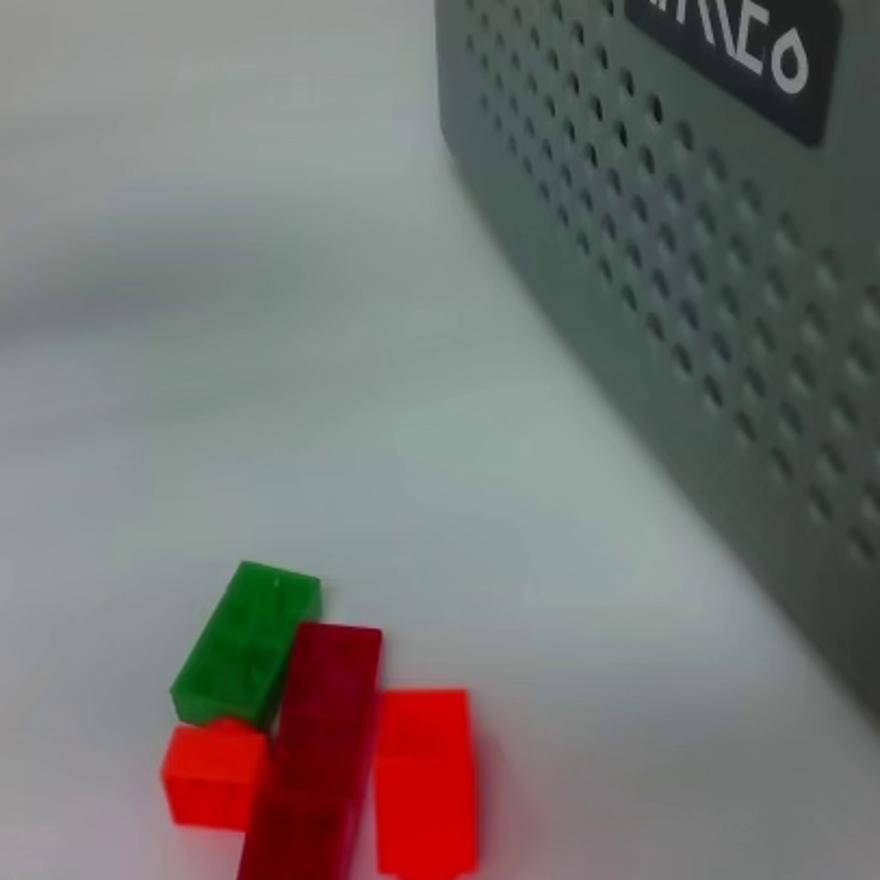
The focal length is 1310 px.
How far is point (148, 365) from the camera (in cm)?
31.4
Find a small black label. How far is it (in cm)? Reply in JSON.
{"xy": [751, 27], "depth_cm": 19.6}
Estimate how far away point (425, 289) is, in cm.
33.3
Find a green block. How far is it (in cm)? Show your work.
Position in the image: (235, 666)
Edge pixels: (203, 628), (284, 666)
Apparent size = sqrt((284 - 203)^2 + (666 - 628)^2) = 89 px
Actual size ≈ 1.7 cm
Distance from the camera = focal length * actual size / apparent size = 1310 * 1.7 / 89 = 25.0 cm
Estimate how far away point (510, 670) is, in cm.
24.6
